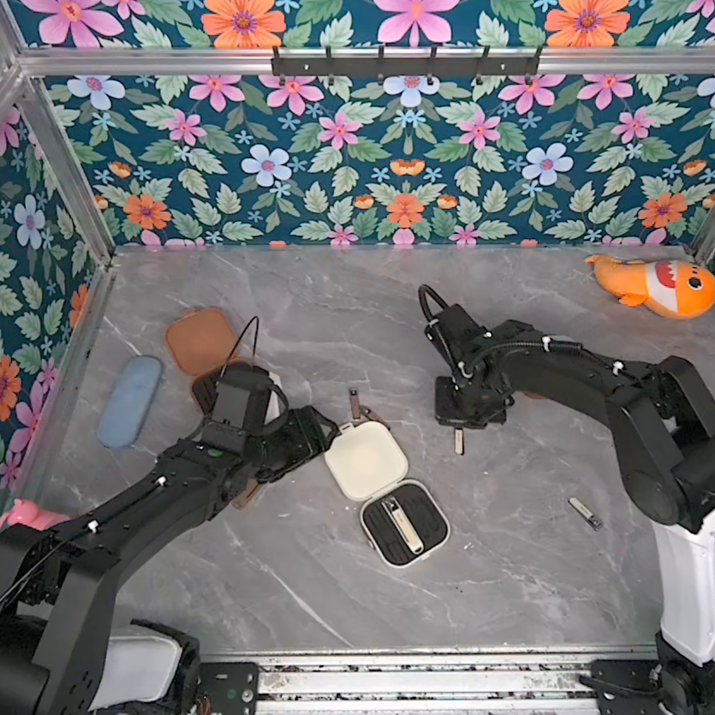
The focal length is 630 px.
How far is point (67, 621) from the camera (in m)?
0.428
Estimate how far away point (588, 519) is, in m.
0.887
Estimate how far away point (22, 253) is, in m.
1.024
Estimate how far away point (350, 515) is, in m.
0.900
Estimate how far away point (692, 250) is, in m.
1.250
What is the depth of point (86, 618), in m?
0.428
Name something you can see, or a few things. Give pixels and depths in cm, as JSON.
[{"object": "small silver nail clipper", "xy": [589, 517], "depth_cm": 88.7}, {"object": "brown nail clipper case", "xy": [199, 341], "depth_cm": 107.2}, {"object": "black hook rail", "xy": [326, 65], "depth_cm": 94.0}, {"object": "orange clownfish plush toy", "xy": [670, 287], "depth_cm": 106.1}]
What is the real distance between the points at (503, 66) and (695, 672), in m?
0.801
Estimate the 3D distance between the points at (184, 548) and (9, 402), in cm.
37.4
